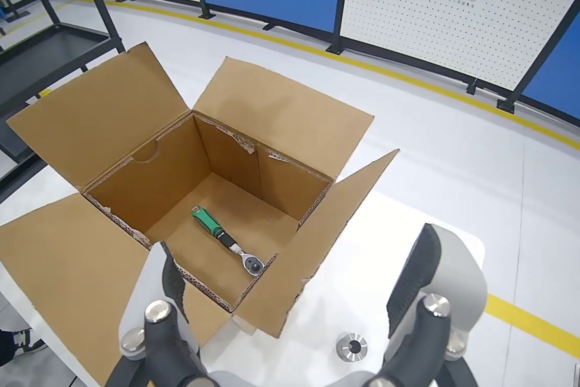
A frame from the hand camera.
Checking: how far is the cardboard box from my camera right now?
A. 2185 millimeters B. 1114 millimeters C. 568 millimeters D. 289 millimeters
D
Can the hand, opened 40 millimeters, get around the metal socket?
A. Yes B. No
B
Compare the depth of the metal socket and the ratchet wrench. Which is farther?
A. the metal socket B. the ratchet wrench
B
